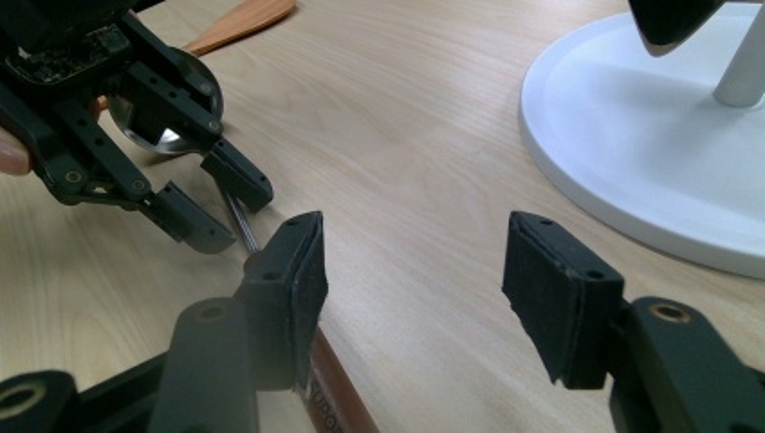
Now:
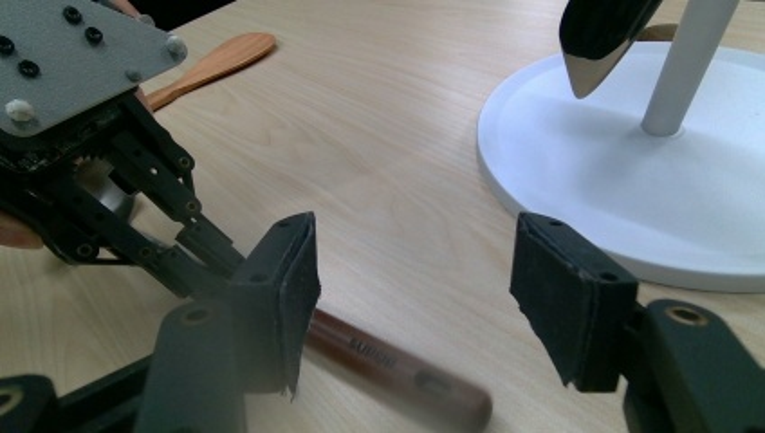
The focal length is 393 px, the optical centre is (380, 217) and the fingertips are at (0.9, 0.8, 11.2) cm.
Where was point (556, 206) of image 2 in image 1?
[612, 180]
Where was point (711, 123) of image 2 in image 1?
out of view
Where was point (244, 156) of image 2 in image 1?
[263, 121]
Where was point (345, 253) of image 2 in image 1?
[373, 228]
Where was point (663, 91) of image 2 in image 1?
[745, 57]
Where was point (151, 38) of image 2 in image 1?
out of view
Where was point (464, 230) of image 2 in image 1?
[506, 206]
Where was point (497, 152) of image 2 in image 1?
[544, 121]
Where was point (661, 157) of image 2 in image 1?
[738, 131]
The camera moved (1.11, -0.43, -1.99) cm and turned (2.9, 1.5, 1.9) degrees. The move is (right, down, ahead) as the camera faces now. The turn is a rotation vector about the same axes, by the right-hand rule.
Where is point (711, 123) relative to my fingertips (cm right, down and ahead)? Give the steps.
In image 1: out of view, so can't triangulate
Depth ≈ 21.8 cm
Right of the camera ≈ 18.6 cm
Down from the camera ≈ -5.3 cm
Offset = (right, down, depth) - fingertips = (18.6, -5.3, 21.8) - (0.9, 0.8, 11.2) = (17.7, -6.1, 10.6) cm
Would the fingertips close on that exact spot? no
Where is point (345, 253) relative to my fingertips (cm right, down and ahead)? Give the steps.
In image 1: (373, 228)
Lens distortion: small
With the camera's turn undone = (373, 228) rotated by (-2.9, -1.5, -1.9) degrees = (363, 248)
Parallax in x = 363 - 345 = 18 px
Pixels from centre = 363 - 380 = -17 px
Depth = (focal length · move right - pixels from centre · move ahead) / parallax = (393 · 1.11 - (-17) · (-1.99)) / 18 = (436.23 - 33.83) / 18 = 402.4 / 18 = 22.4 cm
Right of the camera = (x - centre x) · depth / focal length = (345 - 380) · 22.4 / 393 = -2.0 cm
Down from the camera = (y - centre y) · depth / focal length = (253 - 217) · 22.4 / 393 = 2.1 cm
Offset = (right, down, depth) - fingertips = (-2.0, 2.1, 22.4) - (0.9, 0.8, 11.2) = (-2.9, 1.3, 11.2) cm
Would the fingertips close on that exact spot? no
